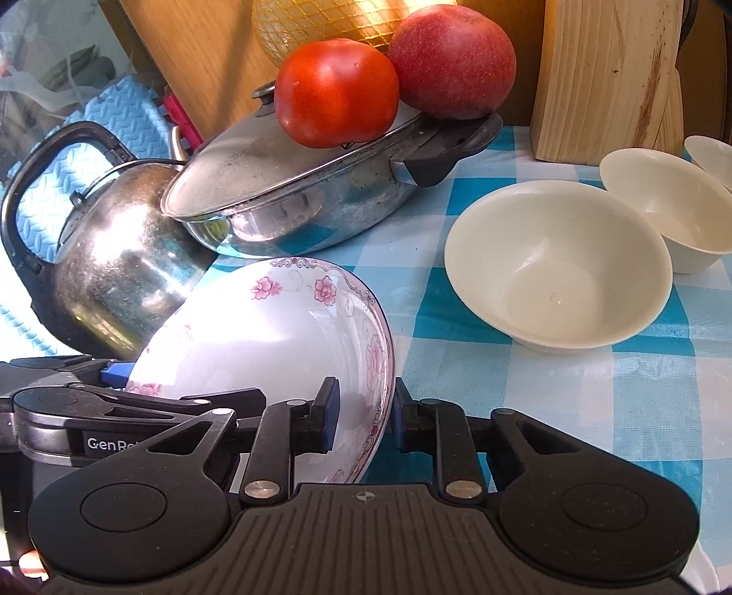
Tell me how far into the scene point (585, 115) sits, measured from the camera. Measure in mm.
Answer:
About 208 millimeters.
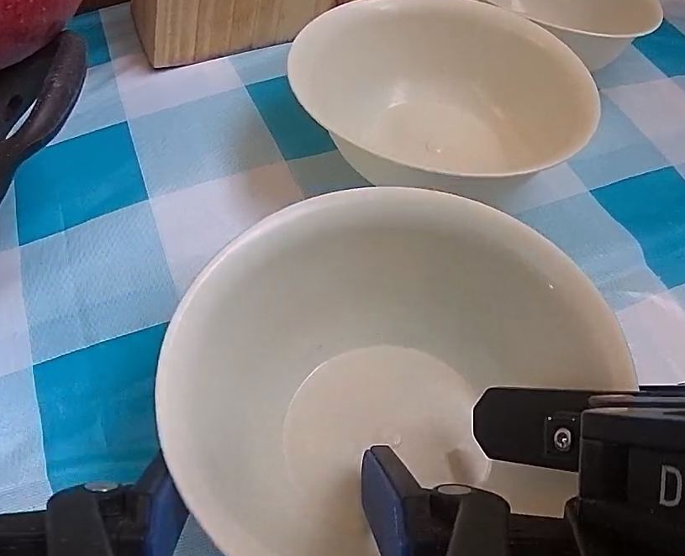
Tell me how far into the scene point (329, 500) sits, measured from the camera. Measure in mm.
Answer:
About 148 millimeters.
